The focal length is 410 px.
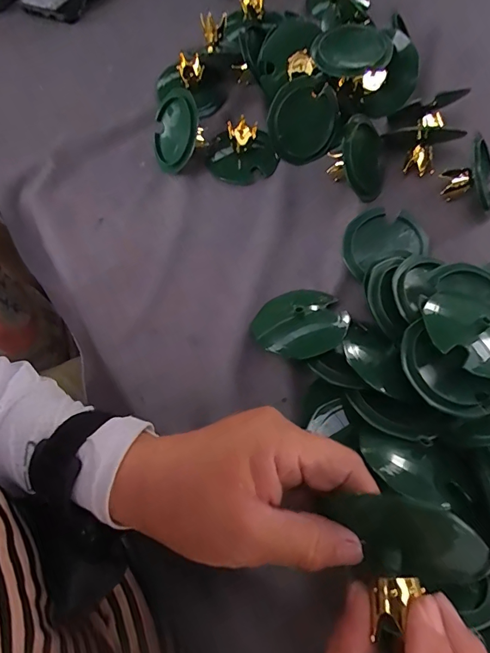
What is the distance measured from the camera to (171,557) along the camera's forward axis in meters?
0.284

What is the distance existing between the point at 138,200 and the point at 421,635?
402 millimetres

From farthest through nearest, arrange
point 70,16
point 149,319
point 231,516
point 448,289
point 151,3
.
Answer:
point 151,3
point 70,16
point 149,319
point 448,289
point 231,516

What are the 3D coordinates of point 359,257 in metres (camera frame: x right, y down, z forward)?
(0.103, -0.062, 0.365)

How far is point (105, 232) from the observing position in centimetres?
40.3

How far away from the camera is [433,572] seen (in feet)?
0.666

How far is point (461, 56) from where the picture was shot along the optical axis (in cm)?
47.1

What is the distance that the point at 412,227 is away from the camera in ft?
1.190

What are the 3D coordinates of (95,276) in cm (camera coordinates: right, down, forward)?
(-13.9, -4.6, 37.6)

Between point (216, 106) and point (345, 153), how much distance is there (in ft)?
0.632

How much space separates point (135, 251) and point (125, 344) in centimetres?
9.9

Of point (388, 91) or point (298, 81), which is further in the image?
point (388, 91)

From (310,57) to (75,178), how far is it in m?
0.267

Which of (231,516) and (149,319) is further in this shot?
(149,319)

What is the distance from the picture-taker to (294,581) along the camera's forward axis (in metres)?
0.259

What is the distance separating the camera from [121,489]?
19.7 cm

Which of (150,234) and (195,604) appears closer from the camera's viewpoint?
(195,604)

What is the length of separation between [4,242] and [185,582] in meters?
0.807

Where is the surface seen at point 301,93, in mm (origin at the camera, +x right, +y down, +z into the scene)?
(55, -223, 390)

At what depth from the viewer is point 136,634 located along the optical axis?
10.94 inches

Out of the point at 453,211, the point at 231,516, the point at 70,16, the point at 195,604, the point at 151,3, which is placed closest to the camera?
the point at 231,516

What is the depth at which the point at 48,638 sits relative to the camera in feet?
0.656

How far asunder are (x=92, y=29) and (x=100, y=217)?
391 mm
